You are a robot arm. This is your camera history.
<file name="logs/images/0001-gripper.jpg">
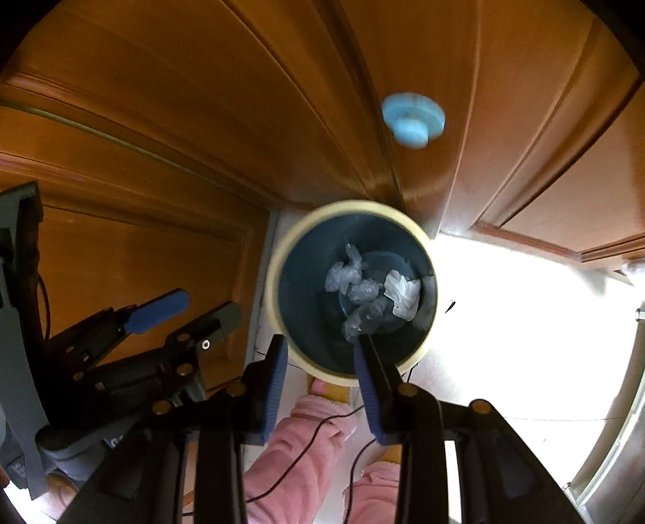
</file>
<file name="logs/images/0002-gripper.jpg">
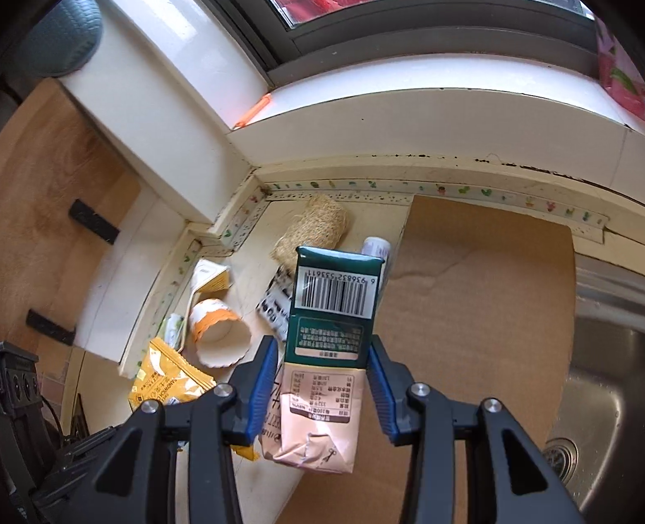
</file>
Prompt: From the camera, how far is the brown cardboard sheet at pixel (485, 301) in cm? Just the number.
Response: 16.3

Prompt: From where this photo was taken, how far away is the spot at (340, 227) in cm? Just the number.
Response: 24.3

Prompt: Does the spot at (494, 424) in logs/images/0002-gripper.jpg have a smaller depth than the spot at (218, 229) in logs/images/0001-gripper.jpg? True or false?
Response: true

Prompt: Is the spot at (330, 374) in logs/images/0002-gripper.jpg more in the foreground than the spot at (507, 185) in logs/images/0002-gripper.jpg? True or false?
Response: true

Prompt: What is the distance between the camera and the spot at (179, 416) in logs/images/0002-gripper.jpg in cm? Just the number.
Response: 6.3

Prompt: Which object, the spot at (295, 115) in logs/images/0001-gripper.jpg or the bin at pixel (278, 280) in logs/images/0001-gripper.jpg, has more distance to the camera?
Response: bin at pixel (278, 280) in logs/images/0001-gripper.jpg

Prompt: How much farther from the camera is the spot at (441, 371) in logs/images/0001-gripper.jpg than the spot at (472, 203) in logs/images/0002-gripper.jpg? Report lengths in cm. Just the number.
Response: 24.5

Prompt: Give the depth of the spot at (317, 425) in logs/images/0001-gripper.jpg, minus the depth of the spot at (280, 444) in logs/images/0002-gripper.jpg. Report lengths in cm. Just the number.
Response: 29.7

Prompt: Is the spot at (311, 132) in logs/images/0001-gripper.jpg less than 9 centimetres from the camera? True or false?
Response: false

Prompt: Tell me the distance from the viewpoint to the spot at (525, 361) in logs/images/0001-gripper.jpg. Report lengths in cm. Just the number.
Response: 38.6

